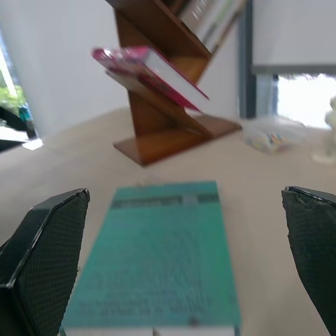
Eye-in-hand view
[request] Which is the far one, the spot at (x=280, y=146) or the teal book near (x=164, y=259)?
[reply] The spot at (x=280, y=146)
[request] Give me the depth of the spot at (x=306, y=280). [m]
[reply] 0.085 metres
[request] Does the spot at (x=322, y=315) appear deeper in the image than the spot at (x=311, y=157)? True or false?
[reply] False
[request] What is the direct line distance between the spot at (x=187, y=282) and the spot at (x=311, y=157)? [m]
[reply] 0.360 metres
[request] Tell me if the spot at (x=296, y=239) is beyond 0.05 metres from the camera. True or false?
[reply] True
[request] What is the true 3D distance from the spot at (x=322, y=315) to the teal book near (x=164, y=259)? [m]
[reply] 0.239 metres
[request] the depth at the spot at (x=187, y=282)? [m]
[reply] 0.272 metres
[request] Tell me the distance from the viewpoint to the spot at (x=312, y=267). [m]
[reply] 0.082 metres
